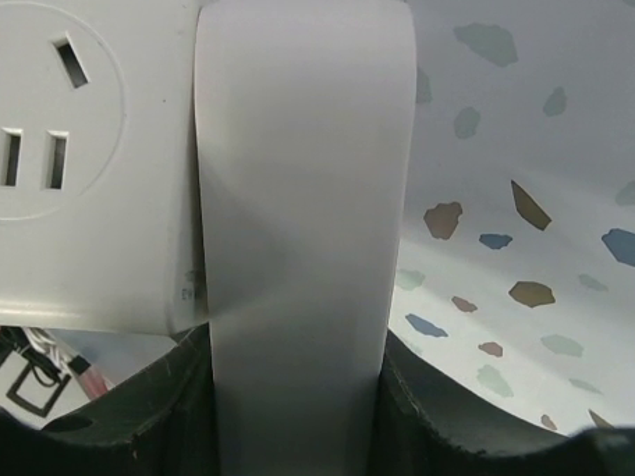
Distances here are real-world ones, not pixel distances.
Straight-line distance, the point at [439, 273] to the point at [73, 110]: 16 centimetres.
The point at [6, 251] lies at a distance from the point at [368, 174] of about 5 centimetres.
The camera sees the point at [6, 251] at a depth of 7 centimetres.
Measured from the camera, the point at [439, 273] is 21 centimetres away.
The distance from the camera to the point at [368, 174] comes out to 8 centimetres.
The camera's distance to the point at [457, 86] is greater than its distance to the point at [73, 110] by 8 centimetres.
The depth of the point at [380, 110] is 8 centimetres.
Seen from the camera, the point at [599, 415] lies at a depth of 21 centimetres.
